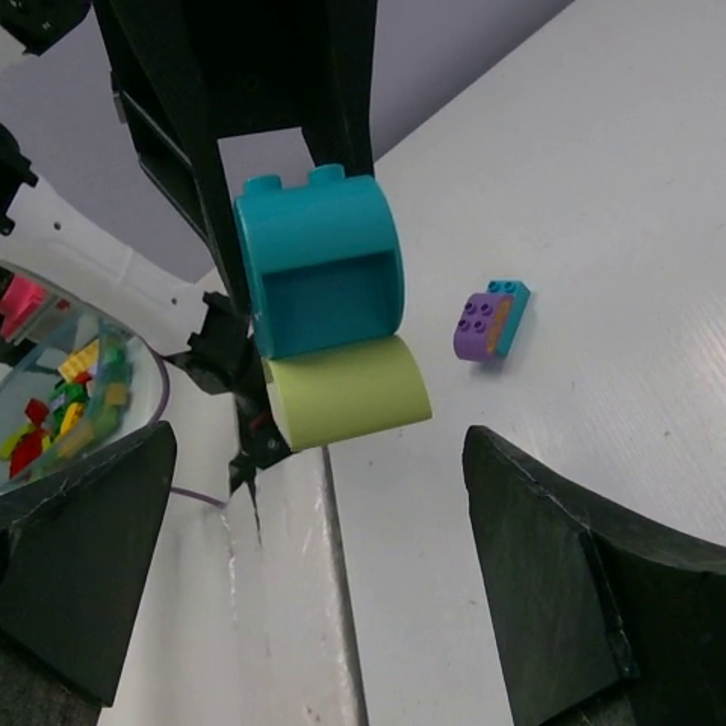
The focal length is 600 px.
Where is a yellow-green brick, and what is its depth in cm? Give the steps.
Position in the image: (350, 390)
Edge pixels: (339, 348), (357, 437)
Size in pixels = √((357 − 339)² + (437 − 348)²) = 91 px
True size ≈ 2.0 cm
Depth = focal length × true size ÷ size in pixels = 600 × 2.0 ÷ 91 = 13.2 cm
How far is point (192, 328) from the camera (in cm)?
57.5
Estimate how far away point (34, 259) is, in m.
0.467
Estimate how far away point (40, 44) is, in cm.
27.3
